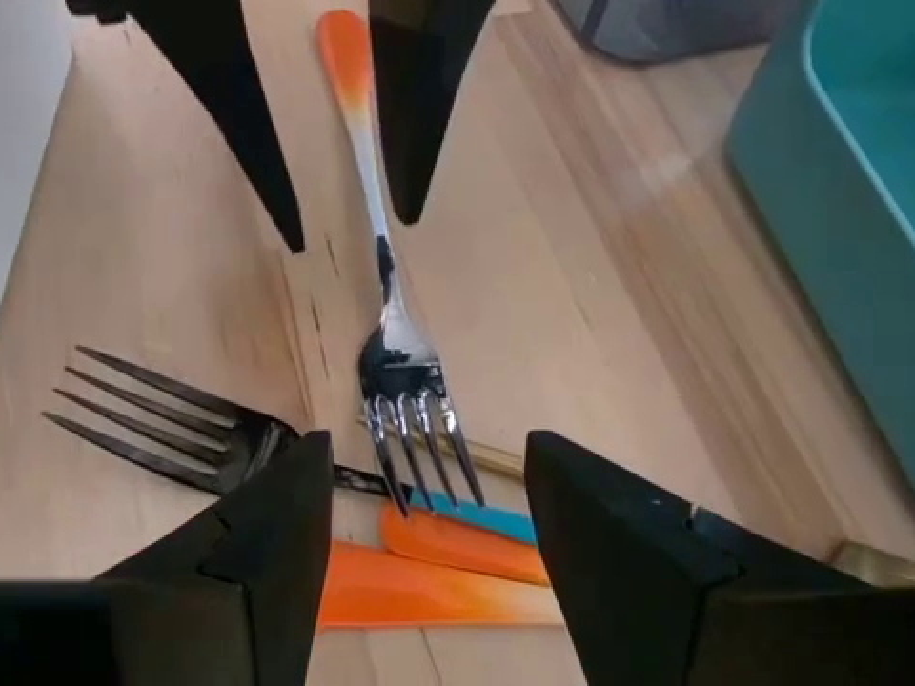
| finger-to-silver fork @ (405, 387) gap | 0.073 meters |
